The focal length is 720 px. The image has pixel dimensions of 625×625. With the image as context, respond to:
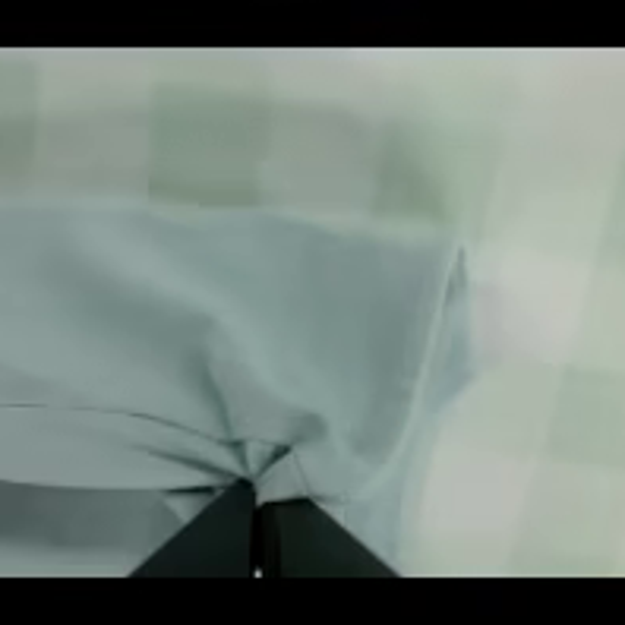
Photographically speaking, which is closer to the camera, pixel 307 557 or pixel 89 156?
pixel 307 557

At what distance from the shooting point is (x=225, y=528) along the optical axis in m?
0.151

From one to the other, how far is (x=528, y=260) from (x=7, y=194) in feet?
0.619

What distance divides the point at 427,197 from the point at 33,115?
142 millimetres

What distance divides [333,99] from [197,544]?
0.552 feet

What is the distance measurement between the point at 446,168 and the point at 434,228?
0.83 inches

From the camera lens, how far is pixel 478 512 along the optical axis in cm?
29.0

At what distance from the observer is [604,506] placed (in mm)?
291

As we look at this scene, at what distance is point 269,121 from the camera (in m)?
0.256

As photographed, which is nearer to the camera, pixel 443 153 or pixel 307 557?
pixel 307 557

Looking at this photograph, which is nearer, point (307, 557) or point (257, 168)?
point (307, 557)

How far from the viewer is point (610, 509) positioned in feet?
0.955

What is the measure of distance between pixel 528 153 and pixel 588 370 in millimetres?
84

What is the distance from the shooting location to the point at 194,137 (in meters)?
0.255

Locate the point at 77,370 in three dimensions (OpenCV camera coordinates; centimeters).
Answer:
(-8.1, 2.0, 24.3)

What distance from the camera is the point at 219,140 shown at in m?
0.256

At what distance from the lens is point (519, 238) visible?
0.880 ft

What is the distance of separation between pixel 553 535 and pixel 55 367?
0.667ft

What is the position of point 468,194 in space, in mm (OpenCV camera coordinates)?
(55, -42, 264)

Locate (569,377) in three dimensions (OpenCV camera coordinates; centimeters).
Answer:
(9.6, 2.4, 27.9)

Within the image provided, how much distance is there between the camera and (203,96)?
0.253 metres
